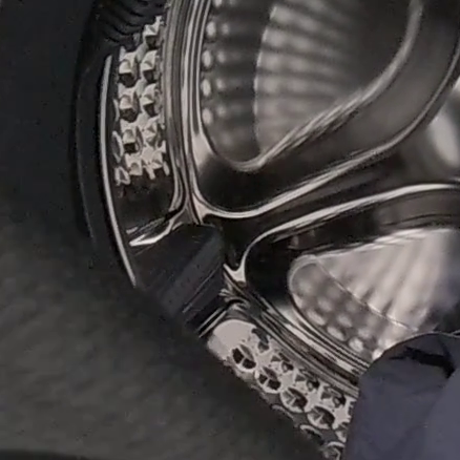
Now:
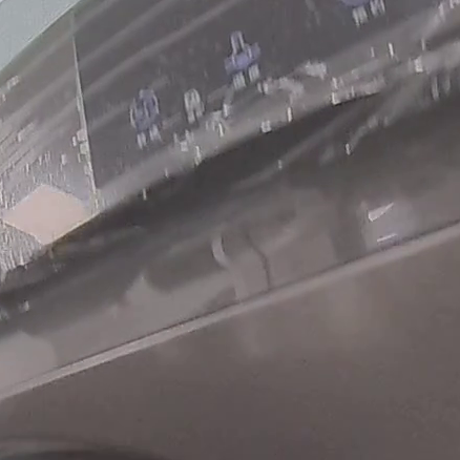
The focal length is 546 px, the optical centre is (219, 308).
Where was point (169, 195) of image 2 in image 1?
out of view
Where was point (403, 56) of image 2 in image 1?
out of view
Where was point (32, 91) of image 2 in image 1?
out of view
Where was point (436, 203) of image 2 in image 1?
out of view
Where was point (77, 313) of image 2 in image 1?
out of view
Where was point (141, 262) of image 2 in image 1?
out of view
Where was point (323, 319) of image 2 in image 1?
out of view
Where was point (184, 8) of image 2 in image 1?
out of view
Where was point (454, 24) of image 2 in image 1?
out of view
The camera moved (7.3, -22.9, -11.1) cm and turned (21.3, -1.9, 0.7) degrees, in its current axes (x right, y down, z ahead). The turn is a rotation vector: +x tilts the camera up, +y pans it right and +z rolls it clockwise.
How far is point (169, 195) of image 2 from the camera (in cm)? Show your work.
Same point in image 1: out of view, so can't triangulate
Depth ≈ 14.9 cm
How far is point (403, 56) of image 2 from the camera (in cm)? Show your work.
Same point in image 1: out of view, so can't triangulate
Depth ≈ 11.2 cm
